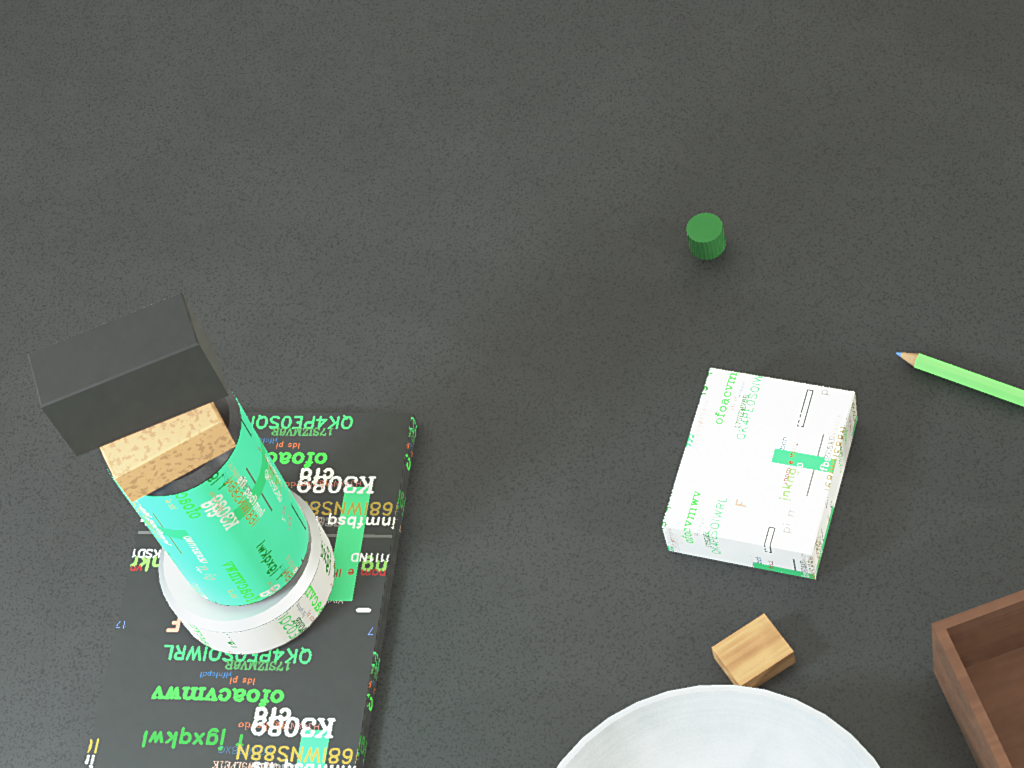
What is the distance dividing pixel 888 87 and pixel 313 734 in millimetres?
484

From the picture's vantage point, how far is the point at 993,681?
973 mm

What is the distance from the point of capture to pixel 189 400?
2.965ft

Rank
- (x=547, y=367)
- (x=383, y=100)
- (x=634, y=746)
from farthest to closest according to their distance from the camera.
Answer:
(x=383, y=100) → (x=547, y=367) → (x=634, y=746)

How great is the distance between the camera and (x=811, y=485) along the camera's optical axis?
101.6cm

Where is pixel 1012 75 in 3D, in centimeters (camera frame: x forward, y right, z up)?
(115.9, 28.0, 17.2)

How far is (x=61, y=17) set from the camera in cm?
132.6

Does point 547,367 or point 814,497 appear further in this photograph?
point 547,367

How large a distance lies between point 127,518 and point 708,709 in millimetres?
345

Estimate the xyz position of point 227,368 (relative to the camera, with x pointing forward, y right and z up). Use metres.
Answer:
(1.156, -0.158, 0.009)

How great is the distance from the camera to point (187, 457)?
913 mm

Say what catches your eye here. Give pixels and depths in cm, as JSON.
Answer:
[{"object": "box", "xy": [761, 472], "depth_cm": 102.5}]

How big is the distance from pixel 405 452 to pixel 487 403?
0.174 feet

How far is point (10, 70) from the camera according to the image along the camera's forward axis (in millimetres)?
1309

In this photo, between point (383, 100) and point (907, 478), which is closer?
point (907, 478)

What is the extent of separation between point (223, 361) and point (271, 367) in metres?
0.029

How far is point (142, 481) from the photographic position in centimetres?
91.1

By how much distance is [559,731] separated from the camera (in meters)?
1.004
